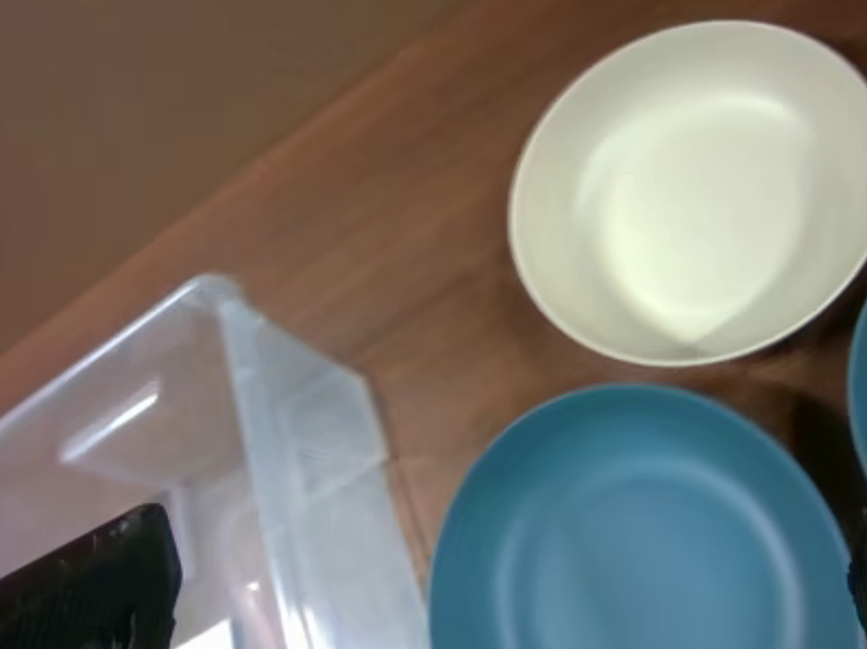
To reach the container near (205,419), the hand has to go left.
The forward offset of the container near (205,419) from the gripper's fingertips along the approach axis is 31 cm.
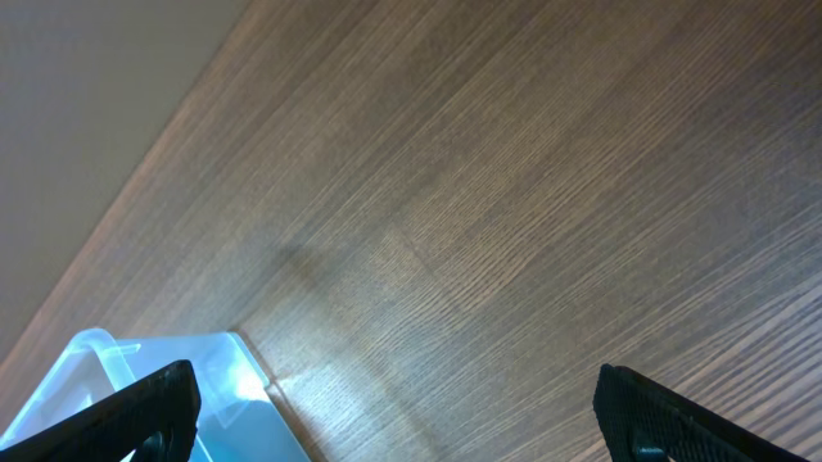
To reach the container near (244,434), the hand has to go left.
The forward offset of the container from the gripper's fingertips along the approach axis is 17 cm.
